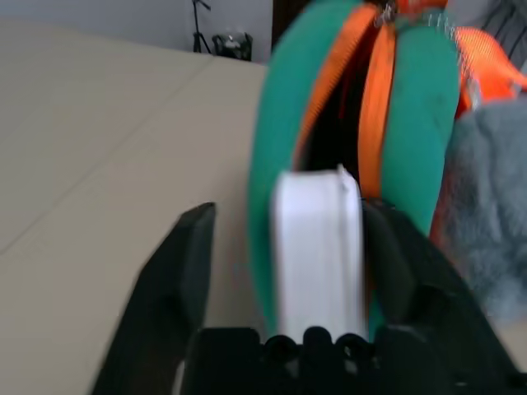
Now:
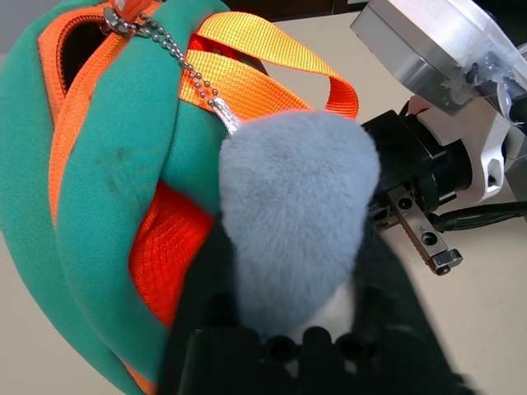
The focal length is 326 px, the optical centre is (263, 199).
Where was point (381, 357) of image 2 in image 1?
on the gripper
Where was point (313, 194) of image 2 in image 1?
out of view
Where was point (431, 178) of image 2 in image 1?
out of view
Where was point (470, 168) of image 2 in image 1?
out of view
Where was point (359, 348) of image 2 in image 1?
on the gripper
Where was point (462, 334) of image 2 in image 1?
out of view
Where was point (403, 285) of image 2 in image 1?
on the gripper
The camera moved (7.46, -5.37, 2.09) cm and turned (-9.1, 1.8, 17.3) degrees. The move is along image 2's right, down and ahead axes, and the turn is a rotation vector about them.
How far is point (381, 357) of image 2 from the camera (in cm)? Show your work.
In image 1: it moves with the camera, so can't triangulate
Depth by eye ≈ 6.1 cm
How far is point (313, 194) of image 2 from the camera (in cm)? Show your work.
In image 1: out of view, so can't triangulate
Depth by eye ≈ 8.8 cm
